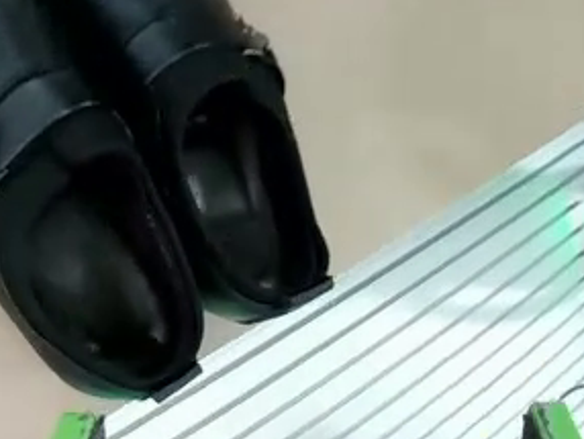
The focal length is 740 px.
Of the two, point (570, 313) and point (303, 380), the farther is point (570, 313).
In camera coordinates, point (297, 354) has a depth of 60.2 cm.
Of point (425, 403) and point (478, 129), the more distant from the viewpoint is point (425, 403).
